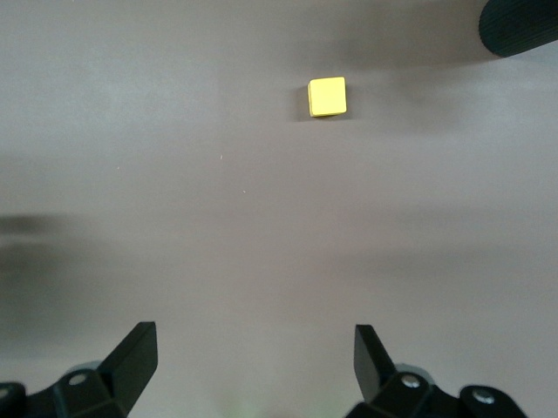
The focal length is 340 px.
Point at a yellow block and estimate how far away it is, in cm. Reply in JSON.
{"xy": [326, 91], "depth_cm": 48.0}
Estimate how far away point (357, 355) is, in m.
0.141
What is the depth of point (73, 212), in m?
0.576
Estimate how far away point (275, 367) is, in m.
0.634
